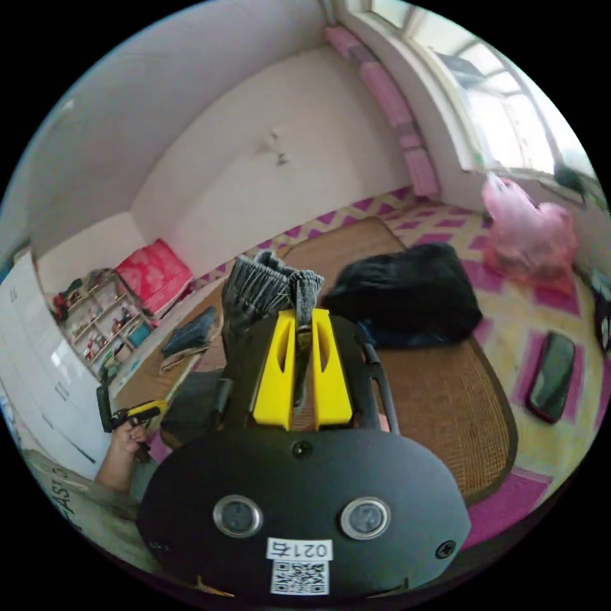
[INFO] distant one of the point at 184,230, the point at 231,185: the point at 184,230
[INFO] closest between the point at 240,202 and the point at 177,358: the point at 177,358
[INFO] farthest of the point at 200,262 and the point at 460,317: the point at 200,262
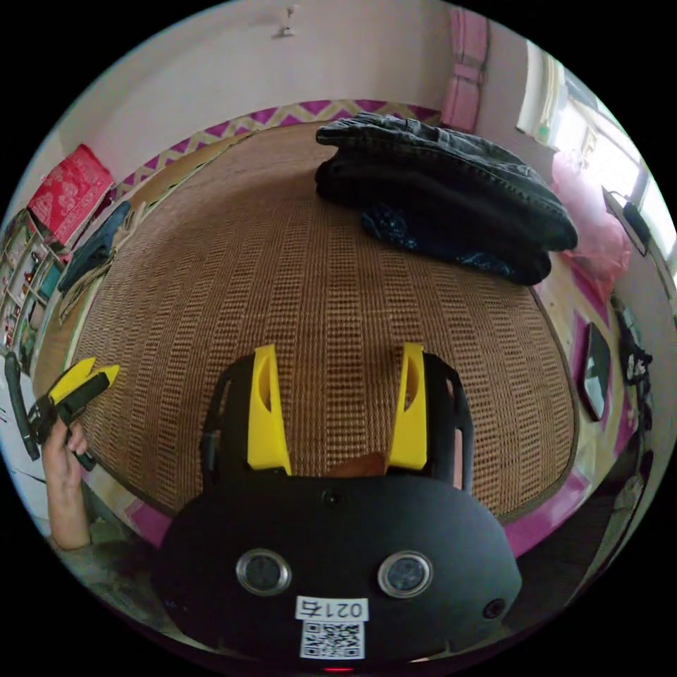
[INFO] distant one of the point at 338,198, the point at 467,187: the point at 338,198
